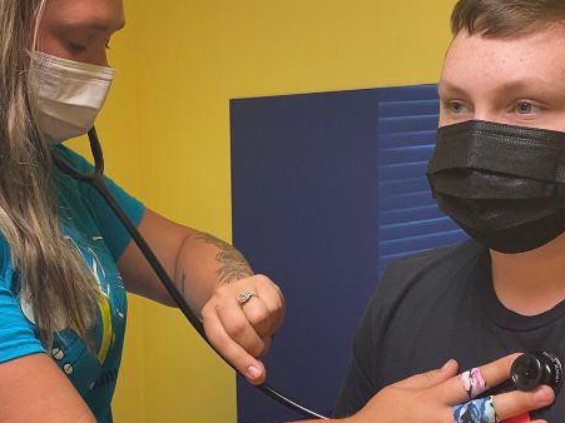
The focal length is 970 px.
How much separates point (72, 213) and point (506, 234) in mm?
581

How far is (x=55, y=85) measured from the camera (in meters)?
1.20

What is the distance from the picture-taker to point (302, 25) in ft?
6.40

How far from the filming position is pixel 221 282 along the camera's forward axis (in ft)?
4.65

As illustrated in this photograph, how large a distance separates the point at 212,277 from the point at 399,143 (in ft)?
1.55

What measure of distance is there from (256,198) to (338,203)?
0.21 meters

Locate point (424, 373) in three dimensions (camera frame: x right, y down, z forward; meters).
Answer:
(0.17, 0.20, 1.20)

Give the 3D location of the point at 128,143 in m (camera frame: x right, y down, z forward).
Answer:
(-0.38, -0.17, 2.38)

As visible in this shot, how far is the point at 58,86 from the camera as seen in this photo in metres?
1.20

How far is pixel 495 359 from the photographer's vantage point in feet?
3.84

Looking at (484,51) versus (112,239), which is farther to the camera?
(112,239)

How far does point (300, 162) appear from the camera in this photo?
6.26 feet

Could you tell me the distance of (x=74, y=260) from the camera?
119cm

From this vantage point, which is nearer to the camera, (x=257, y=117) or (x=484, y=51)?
(x=484, y=51)

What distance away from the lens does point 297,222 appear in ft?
6.32

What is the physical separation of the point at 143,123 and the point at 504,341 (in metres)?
1.39

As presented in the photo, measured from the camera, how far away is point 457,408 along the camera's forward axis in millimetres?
1065

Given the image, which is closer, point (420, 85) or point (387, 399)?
point (387, 399)

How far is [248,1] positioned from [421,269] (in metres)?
0.93

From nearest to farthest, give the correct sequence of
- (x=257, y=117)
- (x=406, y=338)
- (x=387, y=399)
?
(x=387, y=399) < (x=406, y=338) < (x=257, y=117)

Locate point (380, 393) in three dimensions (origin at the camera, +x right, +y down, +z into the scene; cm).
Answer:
(11, 20, 108)

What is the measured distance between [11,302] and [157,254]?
0.54m

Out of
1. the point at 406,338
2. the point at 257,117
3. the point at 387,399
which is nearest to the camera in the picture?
the point at 387,399
